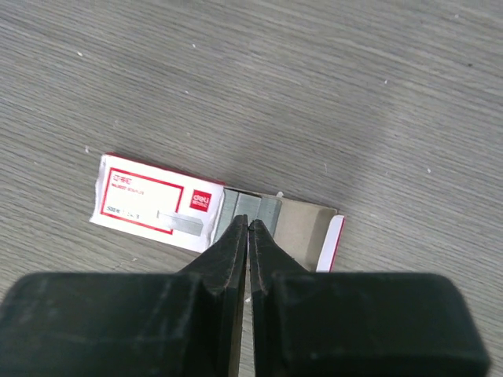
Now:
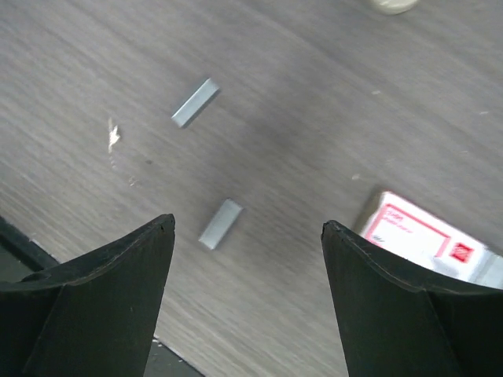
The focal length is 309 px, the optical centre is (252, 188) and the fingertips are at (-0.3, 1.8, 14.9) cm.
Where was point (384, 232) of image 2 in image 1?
[116, 200]
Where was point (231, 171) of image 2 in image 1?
out of view
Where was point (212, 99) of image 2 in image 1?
out of view
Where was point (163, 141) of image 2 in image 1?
out of view
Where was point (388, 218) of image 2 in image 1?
[116, 184]
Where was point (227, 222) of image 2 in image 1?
out of view
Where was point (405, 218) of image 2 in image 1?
[133, 179]
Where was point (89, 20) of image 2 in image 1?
out of view
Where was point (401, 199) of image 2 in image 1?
[123, 159]
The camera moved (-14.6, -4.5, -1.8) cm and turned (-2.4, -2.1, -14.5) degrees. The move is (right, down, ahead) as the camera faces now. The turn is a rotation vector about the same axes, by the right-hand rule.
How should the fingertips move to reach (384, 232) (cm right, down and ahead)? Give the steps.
In image 1: (116, 200)
Lens distortion: small
Corrected for the turn = (116, 200) rotated by (2.4, 2.1, 14.5) degrees = (132, 155)
Shift in x = 132 − 384 = -252 px
Pixels from centre = 132 − 252 = -120 px
Depth = (focal length × move right − pixels from centre × move ahead) ÷ shift = (309 × (-14.6) − (-120) × (-1.8)) ÷ (-252) = (-4511.4 − 216) ÷ (-252) = -4727.4 ÷ (-252) = 18.8 cm
Right of the camera = (x − centre x) × depth ÷ focal length = (384 − 252) × 18.8 ÷ 309 = 8.0 cm
Down from the camera = (y − centre y) × depth ÷ focal length = (232 − 188) × 18.8 ÷ 309 = 2.7 cm
From the fingertips = (right, down, depth) − fingertips = (8.0, 2.7, 18.8) − (-0.3, 1.8, 14.9) = (8.3, 0.9, 3.9) cm
Between the fingers? no
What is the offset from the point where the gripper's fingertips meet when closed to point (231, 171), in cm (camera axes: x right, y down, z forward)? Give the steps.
In image 1: out of view, so can't triangulate
Depth by eye ≈ 20.6 cm
Right of the camera = (x − centre x) × depth ÷ focal length = (231 − 252) × 20.6 ÷ 309 = -1.4 cm
Down from the camera = (y − centre y) × depth ÷ focal length = (171 − 188) × 20.6 ÷ 309 = -1.1 cm
From the fingertips = (right, down, depth) − fingertips = (-1.4, -1.1, 20.6) − (-0.3, 1.8, 14.9) = (-1.1, -2.9, 5.7) cm
Between the fingers? no
